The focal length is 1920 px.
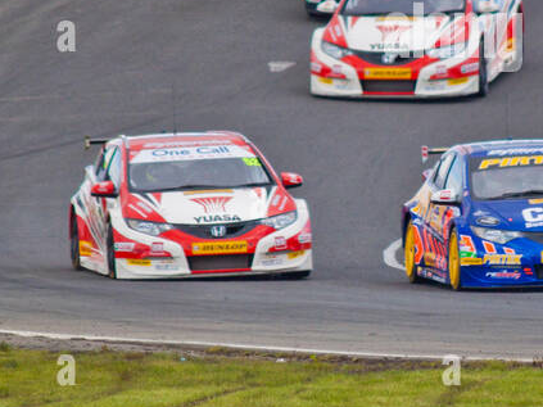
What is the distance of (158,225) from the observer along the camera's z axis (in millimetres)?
16779

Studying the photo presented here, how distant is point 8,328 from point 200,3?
535 inches

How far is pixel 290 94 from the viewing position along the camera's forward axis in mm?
23201

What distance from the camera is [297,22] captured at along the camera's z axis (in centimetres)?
2614

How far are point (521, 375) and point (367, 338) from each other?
76.7 inches

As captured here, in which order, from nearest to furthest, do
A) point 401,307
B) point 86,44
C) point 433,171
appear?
point 401,307 → point 433,171 → point 86,44

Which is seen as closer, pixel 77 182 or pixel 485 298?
pixel 485 298

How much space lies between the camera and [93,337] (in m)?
13.7

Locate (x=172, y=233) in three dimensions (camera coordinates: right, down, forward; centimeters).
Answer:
(-85, 25, 1679)

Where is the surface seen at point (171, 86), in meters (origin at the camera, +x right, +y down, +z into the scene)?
(-1.22, -1.43, 23.63)

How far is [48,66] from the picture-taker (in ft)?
81.9

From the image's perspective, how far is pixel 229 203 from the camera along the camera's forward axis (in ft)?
55.4

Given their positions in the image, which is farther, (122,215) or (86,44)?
(86,44)

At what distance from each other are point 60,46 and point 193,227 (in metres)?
9.35

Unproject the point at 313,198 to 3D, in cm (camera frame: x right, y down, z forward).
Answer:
(43, -5, 1968)

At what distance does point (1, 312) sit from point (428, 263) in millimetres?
3734

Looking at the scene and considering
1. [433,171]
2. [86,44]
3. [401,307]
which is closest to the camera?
[401,307]

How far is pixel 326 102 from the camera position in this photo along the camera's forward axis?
905 inches

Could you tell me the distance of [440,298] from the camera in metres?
15.3

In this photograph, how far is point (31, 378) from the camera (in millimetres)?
11985

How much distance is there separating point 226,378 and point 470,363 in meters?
1.52

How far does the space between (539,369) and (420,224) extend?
482cm

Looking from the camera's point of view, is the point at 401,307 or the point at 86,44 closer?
the point at 401,307
